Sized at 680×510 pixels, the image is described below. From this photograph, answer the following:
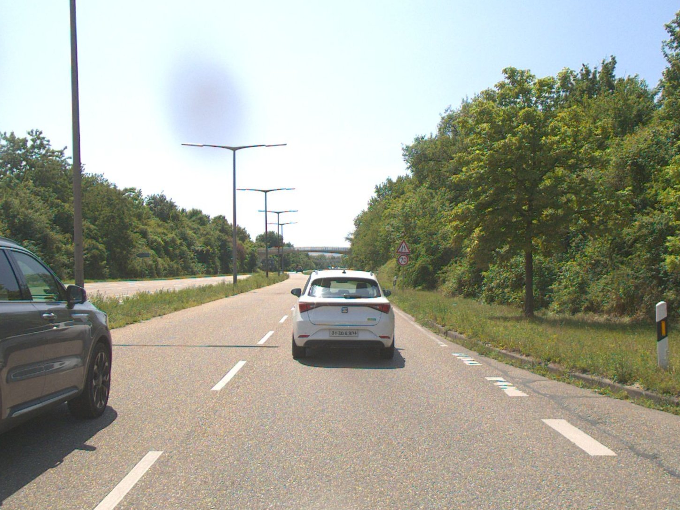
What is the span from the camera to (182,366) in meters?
11.7

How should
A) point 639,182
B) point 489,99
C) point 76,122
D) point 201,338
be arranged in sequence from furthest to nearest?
point 639,182 → point 489,99 → point 76,122 → point 201,338

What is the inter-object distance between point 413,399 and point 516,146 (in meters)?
12.5

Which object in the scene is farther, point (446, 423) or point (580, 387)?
point (580, 387)

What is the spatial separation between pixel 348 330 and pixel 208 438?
190 inches

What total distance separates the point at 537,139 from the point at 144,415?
15969 millimetres

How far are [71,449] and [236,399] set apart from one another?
2.62 m

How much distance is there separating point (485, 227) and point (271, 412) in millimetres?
14228

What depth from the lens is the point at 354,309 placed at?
11.6 metres

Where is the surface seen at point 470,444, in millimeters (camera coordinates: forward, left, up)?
(6764, -1162, -1612)

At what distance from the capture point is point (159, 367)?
1168 cm

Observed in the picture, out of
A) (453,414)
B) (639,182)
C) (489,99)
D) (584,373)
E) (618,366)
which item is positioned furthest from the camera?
(639,182)

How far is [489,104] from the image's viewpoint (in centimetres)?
2174

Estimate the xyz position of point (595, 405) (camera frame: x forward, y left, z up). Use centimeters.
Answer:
(856, -289, -163)

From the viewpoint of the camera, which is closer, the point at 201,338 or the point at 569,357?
the point at 569,357

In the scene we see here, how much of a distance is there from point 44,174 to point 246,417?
76272 millimetres

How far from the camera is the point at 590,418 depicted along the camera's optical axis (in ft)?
26.3

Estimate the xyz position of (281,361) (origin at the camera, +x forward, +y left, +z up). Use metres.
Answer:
(12.52, 0.97, -1.67)

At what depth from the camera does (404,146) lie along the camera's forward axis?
58856 millimetres

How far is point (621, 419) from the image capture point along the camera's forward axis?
25.7 ft

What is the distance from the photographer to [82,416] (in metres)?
7.10

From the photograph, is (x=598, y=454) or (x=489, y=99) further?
(x=489, y=99)

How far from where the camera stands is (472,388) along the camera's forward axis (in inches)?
381
